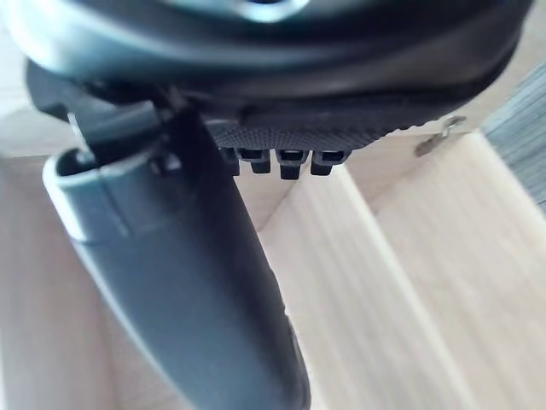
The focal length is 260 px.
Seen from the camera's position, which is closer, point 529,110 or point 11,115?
point 11,115

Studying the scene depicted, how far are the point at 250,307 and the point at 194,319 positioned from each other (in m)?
0.012

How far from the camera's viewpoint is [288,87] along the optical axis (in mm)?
48

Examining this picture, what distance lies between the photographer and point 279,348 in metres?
0.064

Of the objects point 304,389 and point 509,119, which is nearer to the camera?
point 304,389

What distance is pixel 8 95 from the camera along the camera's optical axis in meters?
0.178

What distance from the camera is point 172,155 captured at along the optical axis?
0.144 feet

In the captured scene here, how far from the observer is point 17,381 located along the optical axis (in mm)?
205

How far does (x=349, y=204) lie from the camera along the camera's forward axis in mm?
364

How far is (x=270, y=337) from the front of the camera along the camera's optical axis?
2.41 inches

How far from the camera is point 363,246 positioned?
356 mm

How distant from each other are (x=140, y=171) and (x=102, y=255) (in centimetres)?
1.7

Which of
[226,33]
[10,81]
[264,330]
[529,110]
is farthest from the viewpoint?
[529,110]

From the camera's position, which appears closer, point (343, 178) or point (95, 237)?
point (95, 237)

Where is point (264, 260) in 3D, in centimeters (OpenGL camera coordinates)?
(-0.3, -1.4, -6.8)

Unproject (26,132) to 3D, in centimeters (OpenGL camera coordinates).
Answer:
(-20.0, 5.8, -20.4)

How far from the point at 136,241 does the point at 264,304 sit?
0.031 metres

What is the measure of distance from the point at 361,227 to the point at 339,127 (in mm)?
307

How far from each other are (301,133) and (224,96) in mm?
27

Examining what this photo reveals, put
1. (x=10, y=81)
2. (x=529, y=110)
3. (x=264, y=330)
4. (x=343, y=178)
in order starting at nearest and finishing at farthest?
(x=264, y=330) < (x=10, y=81) < (x=343, y=178) < (x=529, y=110)

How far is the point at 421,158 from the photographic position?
541 mm

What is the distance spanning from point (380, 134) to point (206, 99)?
0.050m

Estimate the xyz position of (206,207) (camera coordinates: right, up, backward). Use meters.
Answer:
(-0.014, 0.000, -0.049)
